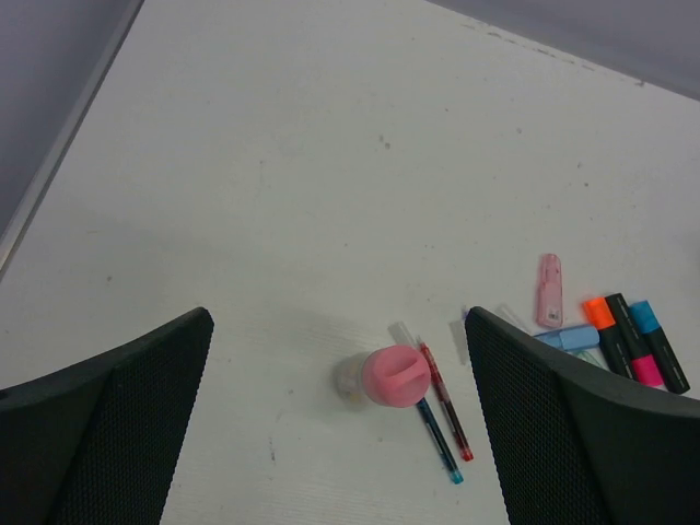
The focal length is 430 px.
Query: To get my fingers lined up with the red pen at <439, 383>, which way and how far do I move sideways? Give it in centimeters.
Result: 8.8 cm right.
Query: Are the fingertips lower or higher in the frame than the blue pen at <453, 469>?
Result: Higher.
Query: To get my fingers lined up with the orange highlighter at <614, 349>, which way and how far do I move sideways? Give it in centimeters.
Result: 28.6 cm right.
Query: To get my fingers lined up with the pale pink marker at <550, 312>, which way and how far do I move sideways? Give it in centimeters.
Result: 21.9 cm right.
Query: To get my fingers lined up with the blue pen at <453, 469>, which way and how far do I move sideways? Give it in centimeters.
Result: 9.7 cm right.
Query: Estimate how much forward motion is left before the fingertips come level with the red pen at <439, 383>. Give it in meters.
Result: About 0.108 m.
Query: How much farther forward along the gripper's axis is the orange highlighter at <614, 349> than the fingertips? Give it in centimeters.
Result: About 15.3 cm.
